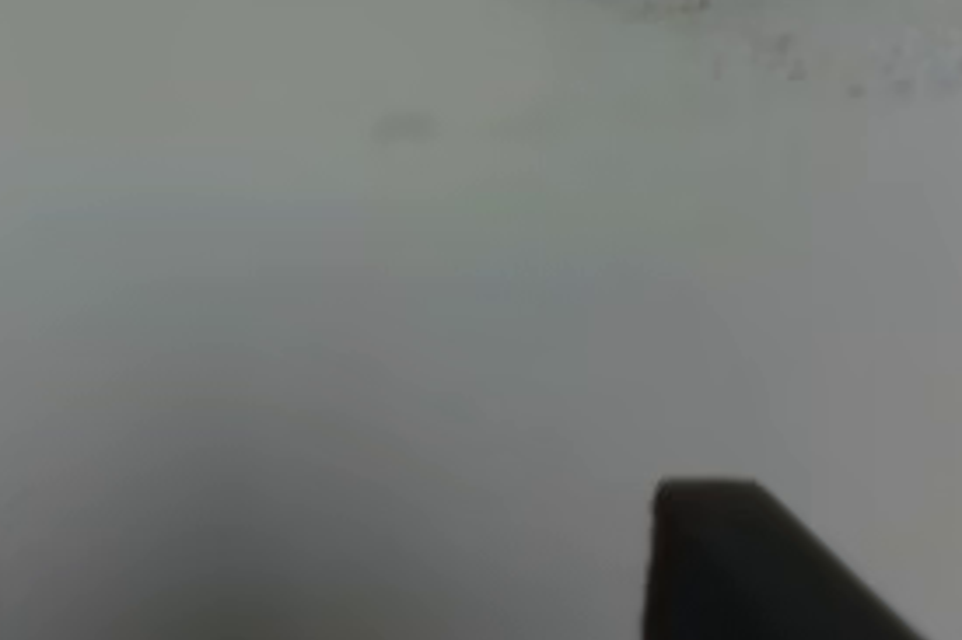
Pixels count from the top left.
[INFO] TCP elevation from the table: 22.7 cm
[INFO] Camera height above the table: 34.6 cm
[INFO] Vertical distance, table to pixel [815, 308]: 0.0 cm
